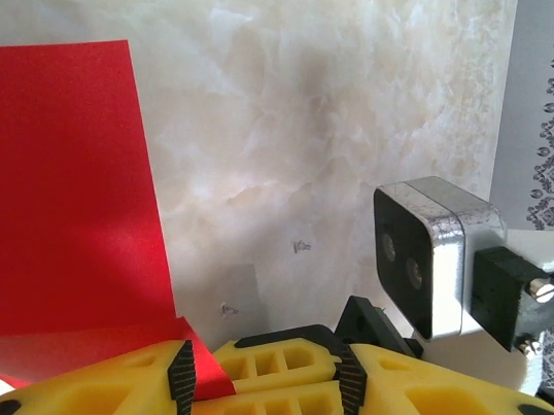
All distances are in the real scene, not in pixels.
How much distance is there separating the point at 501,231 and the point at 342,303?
144 millimetres

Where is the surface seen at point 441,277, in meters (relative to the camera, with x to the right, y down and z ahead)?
(0.045, 0.019, 0.113)

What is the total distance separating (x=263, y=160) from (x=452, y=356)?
4.00 inches

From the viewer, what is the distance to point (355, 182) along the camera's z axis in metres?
0.23

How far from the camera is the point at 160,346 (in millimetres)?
85

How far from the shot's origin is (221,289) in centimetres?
15.9

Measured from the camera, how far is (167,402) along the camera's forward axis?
0.07 metres

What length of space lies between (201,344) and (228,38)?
103mm

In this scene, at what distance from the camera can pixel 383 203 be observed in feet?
0.45

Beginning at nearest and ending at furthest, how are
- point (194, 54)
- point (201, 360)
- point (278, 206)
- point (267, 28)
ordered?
point (201, 360) → point (194, 54) → point (267, 28) → point (278, 206)

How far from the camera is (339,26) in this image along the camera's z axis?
199 millimetres

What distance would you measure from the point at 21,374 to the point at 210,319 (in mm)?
69

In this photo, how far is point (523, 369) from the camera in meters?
0.12

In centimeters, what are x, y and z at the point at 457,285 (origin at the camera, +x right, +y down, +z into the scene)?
(5.0, 2.2, 11.4)

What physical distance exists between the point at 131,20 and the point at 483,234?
0.11 metres

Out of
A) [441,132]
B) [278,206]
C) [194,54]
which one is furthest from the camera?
[441,132]

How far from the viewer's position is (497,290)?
0.11m

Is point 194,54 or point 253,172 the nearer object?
point 194,54

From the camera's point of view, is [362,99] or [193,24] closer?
[193,24]

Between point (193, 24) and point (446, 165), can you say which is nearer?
point (193, 24)

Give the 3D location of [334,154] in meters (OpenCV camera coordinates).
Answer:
(0.030, -0.027, 0.212)

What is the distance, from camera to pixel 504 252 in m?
0.11

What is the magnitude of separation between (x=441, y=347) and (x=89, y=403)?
12.1 centimetres
